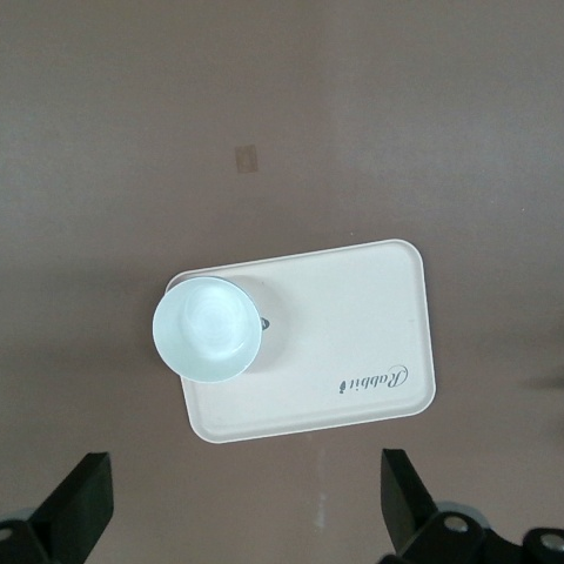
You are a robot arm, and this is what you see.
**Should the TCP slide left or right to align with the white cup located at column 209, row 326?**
left

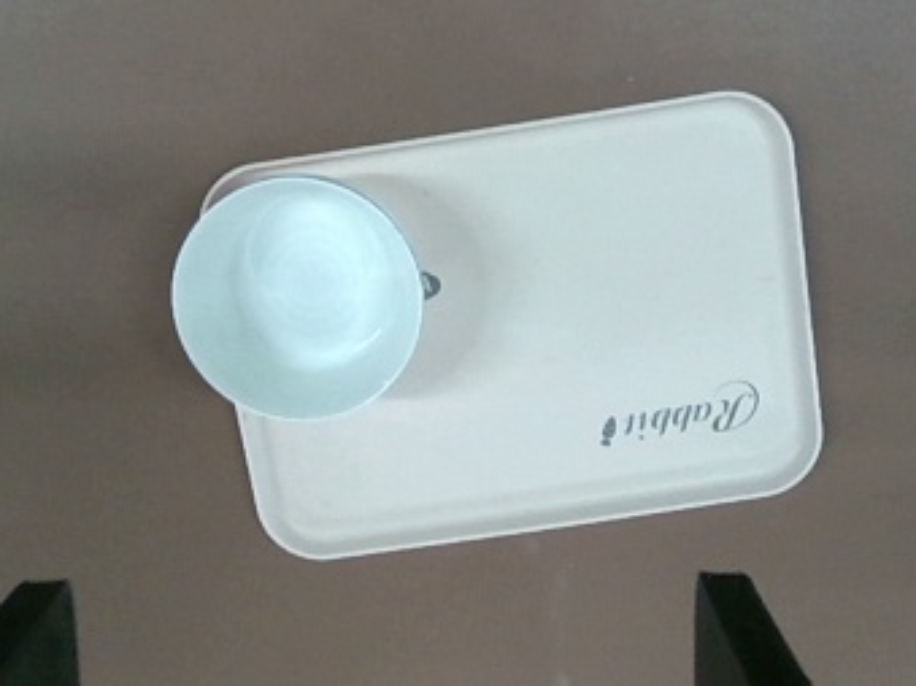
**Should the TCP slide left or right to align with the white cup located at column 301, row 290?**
left

